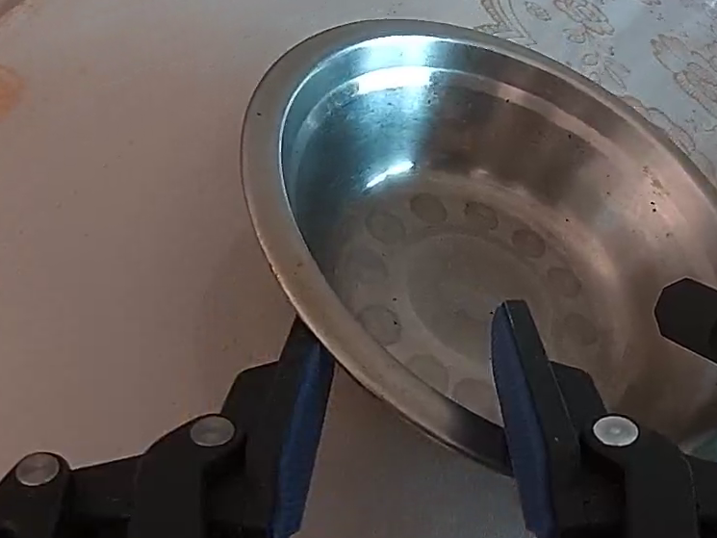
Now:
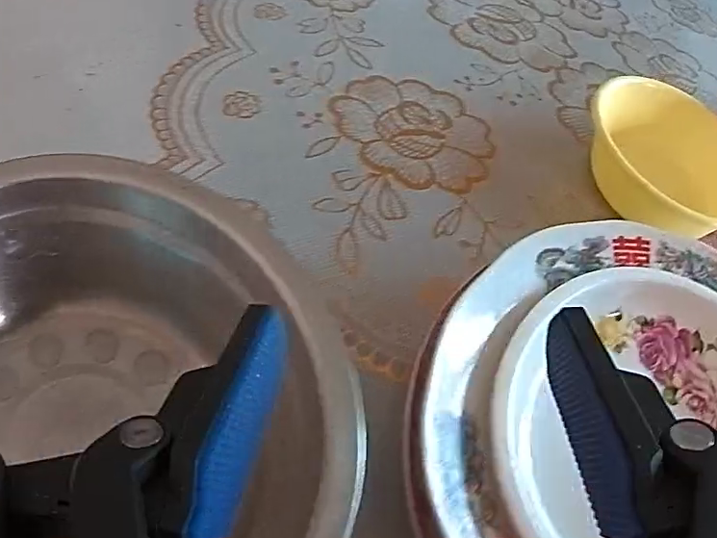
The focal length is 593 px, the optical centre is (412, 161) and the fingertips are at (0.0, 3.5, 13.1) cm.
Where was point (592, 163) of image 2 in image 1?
out of view
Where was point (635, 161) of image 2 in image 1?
out of view
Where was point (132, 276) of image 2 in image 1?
[521, 164]
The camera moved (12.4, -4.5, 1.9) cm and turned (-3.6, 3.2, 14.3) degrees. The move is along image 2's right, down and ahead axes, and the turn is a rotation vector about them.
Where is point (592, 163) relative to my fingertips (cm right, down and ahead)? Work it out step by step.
Same point in image 1: out of view, so can't triangulate
Estimated depth ≈ 32.5 cm
Right of the camera ≈ 10.2 cm
Down from the camera ≈ 0.1 cm
From the fingertips = (right, down, depth) - fingertips = (10.2, 0.1, 32.5) - (0.0, 3.5, 13.1) = (10.2, -3.4, 19.4) cm
Is that point where the fingertips would close? no
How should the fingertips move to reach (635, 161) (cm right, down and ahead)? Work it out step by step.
Same point in image 1: out of view, so can't triangulate
Estimated depth ≈ 35.3 cm
Right of the camera ≈ 14.0 cm
Down from the camera ≈ 0.0 cm
From the fingertips = (right, down, depth) - fingertips = (14.0, 0.0, 35.3) - (0.0, 3.5, 13.1) = (14.0, -3.5, 22.2) cm
Is that point where the fingertips would close? no
